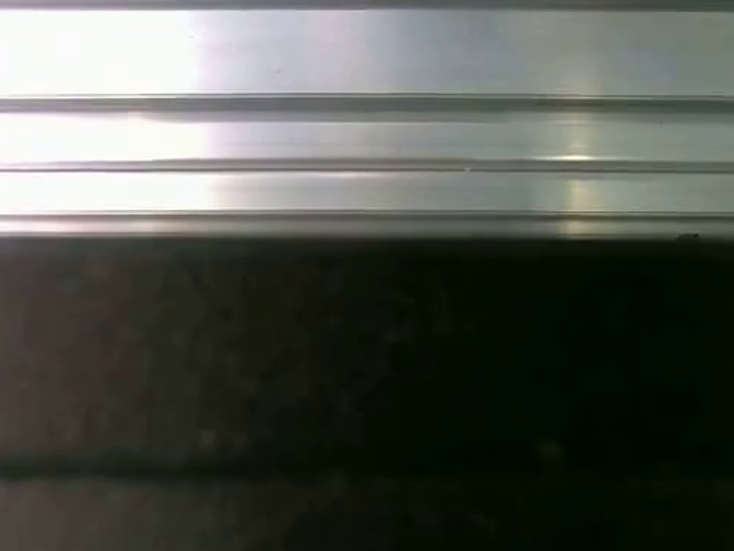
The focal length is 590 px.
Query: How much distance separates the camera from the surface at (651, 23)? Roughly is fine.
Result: The depth is 0.21 m.
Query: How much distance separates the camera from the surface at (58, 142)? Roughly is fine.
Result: The depth is 0.20 m.
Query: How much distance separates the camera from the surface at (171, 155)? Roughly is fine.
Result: The depth is 0.20 m.
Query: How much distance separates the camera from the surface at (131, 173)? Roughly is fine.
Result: The depth is 0.20 m.
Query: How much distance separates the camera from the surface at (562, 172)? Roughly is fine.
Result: The depth is 0.20 m.
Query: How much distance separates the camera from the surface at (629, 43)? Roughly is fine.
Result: The depth is 0.21 m.
